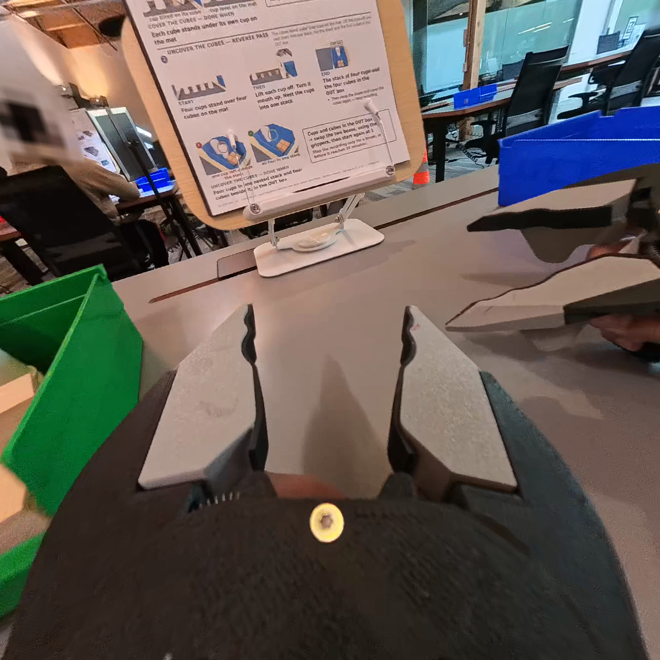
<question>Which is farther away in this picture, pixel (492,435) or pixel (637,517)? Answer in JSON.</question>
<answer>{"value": "pixel (637,517)"}</answer>
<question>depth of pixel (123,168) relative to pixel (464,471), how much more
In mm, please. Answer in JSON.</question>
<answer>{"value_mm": 1394}</answer>
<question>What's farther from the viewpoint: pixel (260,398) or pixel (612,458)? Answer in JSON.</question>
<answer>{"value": "pixel (612,458)"}</answer>
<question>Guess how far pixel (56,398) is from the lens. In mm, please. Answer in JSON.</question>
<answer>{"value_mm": 160}</answer>
